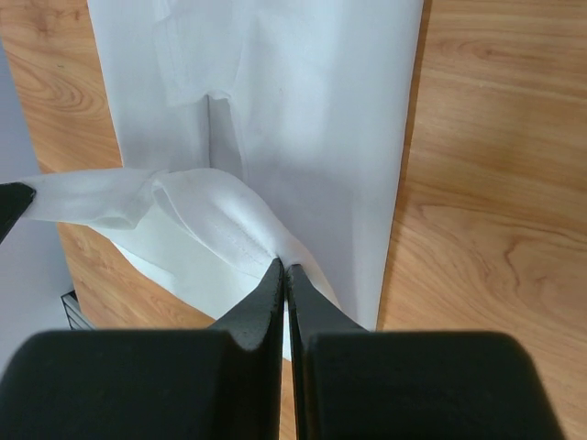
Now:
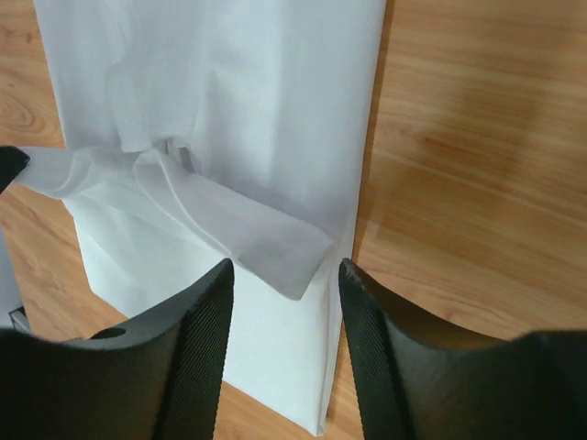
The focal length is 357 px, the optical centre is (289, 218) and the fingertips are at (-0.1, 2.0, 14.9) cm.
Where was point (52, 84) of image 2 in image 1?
[99, 58]
